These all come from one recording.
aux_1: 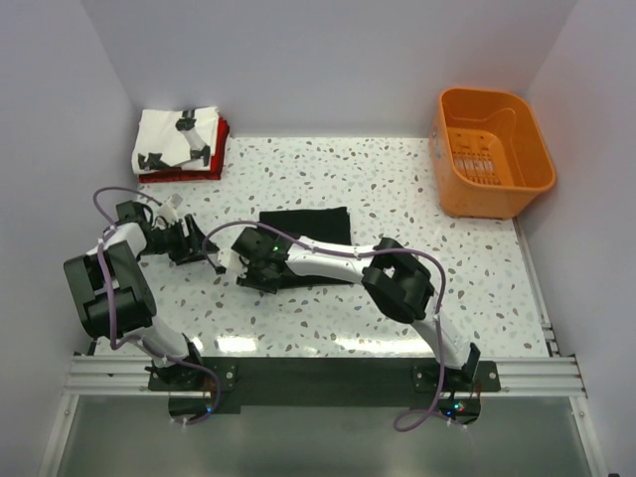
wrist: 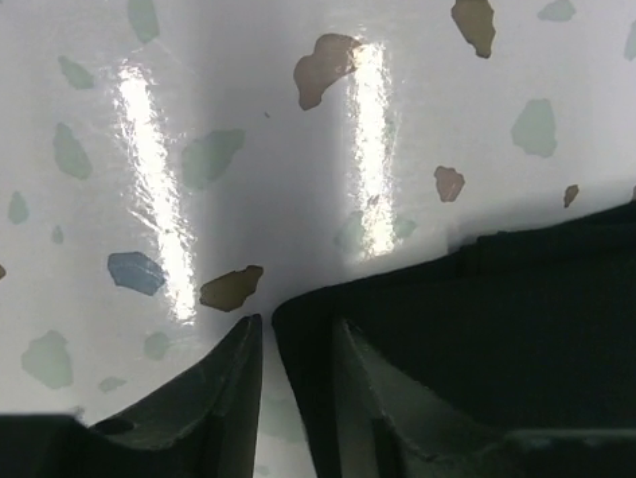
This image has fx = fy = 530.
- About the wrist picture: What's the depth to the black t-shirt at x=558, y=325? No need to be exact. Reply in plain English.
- It's 14 cm away.
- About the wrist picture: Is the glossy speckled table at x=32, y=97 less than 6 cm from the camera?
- no
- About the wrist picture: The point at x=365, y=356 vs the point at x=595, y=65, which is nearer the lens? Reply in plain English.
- The point at x=365, y=356, it seems.
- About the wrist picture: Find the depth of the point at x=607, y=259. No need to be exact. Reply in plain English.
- Roughly 14 cm from the viewpoint.
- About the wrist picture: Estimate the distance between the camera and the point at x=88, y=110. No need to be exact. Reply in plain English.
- About 12 cm from the camera.
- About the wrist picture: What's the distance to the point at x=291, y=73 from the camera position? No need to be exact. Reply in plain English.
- Roughly 13 cm from the viewpoint.
